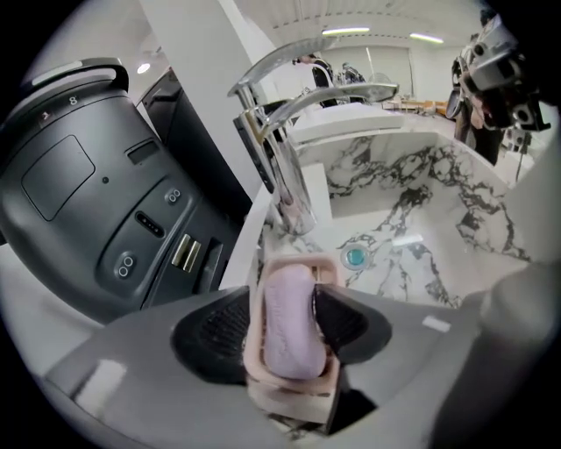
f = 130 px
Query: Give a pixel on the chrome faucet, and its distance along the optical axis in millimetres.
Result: [285, 176], 128 mm
